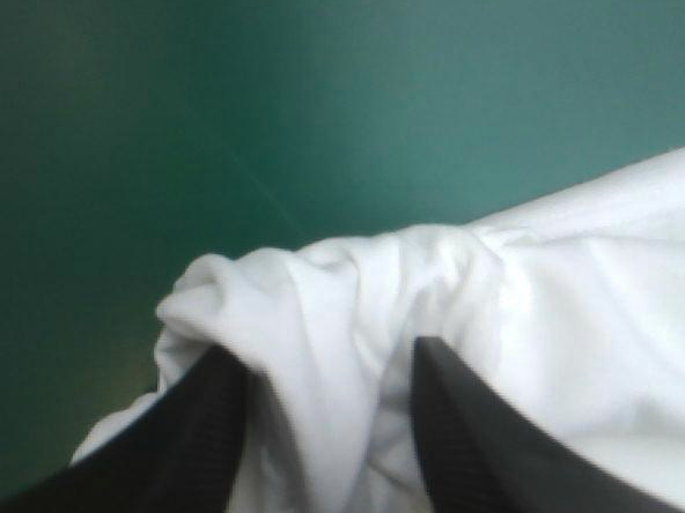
the surface at (661, 148) range from camera (cm) ... 16.5
depth offset the surface at (5, 414) relative to the surface at (387, 255) (cm) ... 5.5
more remote of the surface at (514, 235) and the surface at (307, 106) ... surface at (307, 106)
the surface at (683, 49) z distance from camera (cm) ... 16.4
